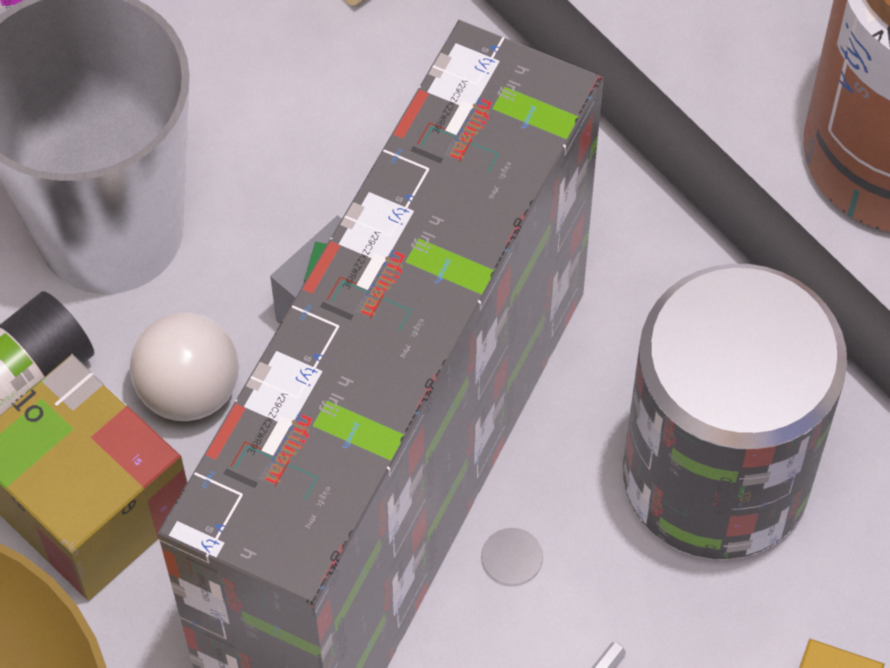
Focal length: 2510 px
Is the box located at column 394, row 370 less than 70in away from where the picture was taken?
yes
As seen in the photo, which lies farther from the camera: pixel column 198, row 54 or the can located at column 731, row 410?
pixel column 198, row 54
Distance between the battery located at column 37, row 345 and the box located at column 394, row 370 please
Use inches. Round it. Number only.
8
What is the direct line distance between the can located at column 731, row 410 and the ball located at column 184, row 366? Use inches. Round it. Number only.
9
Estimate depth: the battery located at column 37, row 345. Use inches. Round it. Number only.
39
